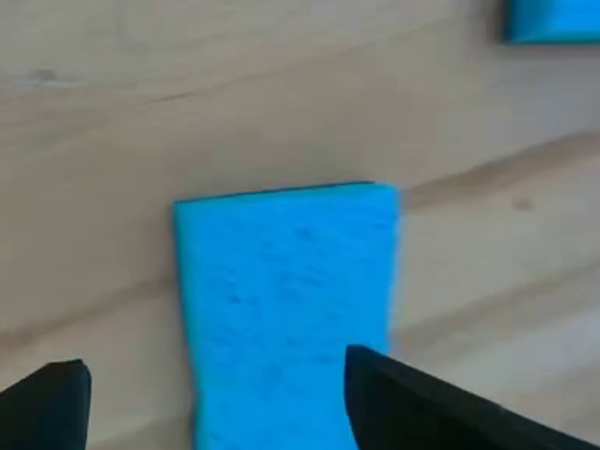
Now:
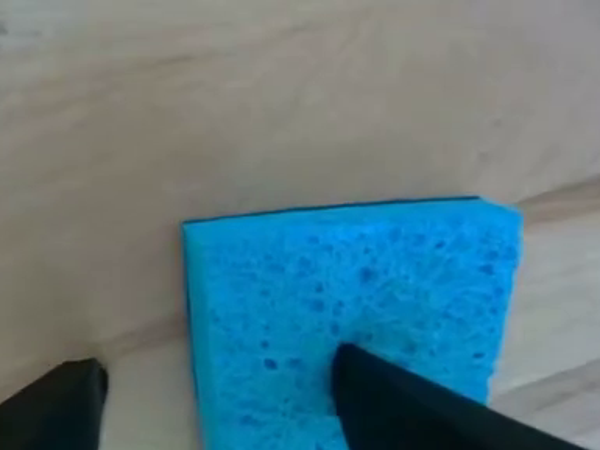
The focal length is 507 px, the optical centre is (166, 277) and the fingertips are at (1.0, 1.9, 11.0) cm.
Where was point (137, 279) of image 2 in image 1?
[137, 244]
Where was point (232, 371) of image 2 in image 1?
[212, 315]
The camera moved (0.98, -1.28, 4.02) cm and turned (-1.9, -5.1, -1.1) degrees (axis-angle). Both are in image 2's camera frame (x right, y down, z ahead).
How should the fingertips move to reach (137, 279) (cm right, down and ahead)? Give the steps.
Match in image 1: (137, 244)
Lens distortion: small
Corrected for the turn = (137, 244) rotated by (1.9, 5.1, 1.1) degrees = (183, 227)
Disparity in y = 227 − 279 = -52 px
Pixels from centre = 227 − 277 = -50 px
Depth = (focal length × move down − pixels from centre × move ahead) / disparity = (507 × (-1.28) − (-50) × 4.02) / (-52) = (-648.96 − (-201)) / (-52) = -447.96 / (-52) = 8.6 cm
Right of the camera = (x − centre x) × depth / focal length = (137 − 166) × 8.6 / 507 = -0.5 cm
Down from the camera = (y − centre y) × depth / focal length = (279 − 277) × 8.6 / 507 = 0.0 cm
From the fingertips = (right, down, depth) − fingertips = (-0.5, 0.0, 8.6) − (1.0, 1.9, 11.0) = (-1.5, -1.9, -2.4) cm
If I closed now, would that point be between the fingertips? no
